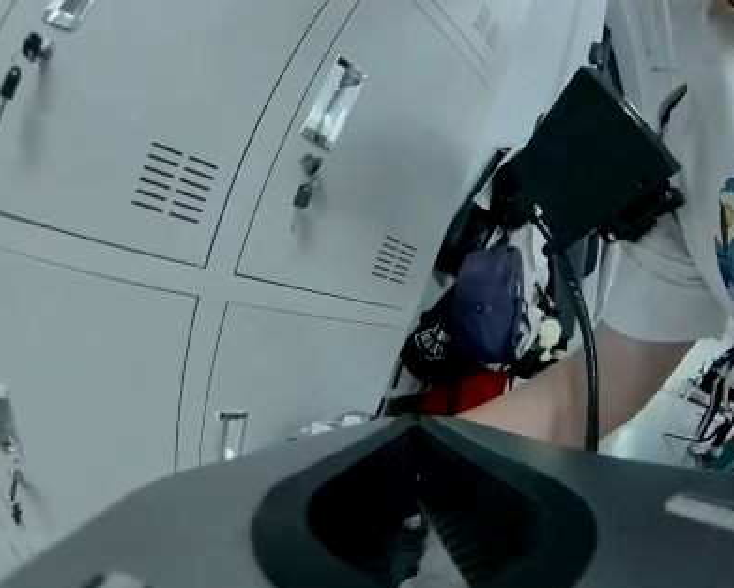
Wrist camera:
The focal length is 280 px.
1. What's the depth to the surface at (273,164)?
0.27 m.
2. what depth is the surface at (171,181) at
0.23 m.
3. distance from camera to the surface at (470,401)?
0.96 m.
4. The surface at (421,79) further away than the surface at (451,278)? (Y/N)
N.
